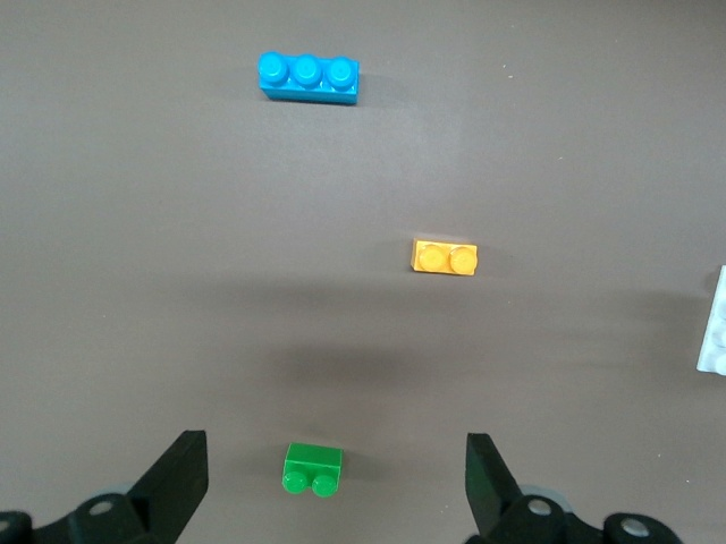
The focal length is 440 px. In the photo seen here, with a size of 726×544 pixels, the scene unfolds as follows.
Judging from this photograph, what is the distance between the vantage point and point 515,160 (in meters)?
0.472

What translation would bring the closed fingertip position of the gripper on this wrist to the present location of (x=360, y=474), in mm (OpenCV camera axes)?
(3, 177, 365)

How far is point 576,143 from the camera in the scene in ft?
1.543

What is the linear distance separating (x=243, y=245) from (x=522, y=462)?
1.378ft

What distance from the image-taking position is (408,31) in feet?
1.468

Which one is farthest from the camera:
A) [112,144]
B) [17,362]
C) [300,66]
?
[17,362]

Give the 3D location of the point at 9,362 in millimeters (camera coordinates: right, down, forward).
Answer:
(-404, 97, 494)

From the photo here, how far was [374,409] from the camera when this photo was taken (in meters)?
0.515

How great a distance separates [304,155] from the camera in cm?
46.6

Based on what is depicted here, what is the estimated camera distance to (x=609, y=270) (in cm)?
49.5

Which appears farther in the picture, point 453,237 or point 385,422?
point 385,422

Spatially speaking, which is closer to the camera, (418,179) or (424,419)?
(418,179)

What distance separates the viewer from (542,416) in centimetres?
52.3

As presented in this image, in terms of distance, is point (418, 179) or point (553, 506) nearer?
point (553, 506)

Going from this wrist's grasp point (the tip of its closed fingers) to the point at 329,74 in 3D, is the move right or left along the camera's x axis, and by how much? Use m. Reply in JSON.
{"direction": "left", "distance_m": 0.024}

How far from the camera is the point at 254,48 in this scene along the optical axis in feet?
1.464

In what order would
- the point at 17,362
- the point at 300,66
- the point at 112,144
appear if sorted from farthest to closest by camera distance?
1. the point at 17,362
2. the point at 112,144
3. the point at 300,66

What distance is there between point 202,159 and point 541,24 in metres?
0.380

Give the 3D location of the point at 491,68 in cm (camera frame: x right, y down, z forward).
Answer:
(13.0, -21.7, 45.5)

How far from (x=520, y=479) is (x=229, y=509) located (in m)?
0.358

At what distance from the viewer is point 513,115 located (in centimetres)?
46.4

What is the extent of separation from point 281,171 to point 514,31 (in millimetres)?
282

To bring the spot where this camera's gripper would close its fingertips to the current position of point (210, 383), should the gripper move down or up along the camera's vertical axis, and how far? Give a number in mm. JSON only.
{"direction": "down", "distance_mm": 61}

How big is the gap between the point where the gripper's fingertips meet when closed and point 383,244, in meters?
0.335

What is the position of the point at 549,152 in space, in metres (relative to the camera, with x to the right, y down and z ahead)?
(0.197, -0.134, 0.471)

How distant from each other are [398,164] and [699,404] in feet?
1.515

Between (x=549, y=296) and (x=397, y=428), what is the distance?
23.4cm
